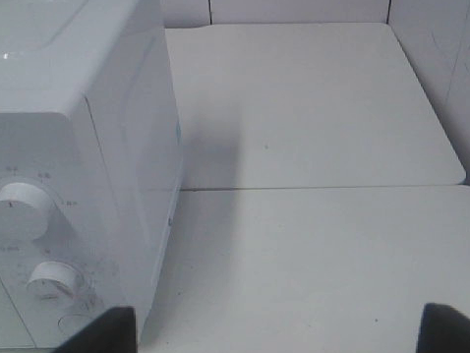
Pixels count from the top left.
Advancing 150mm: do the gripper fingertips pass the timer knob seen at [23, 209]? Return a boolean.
false
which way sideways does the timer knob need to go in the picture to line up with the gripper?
right
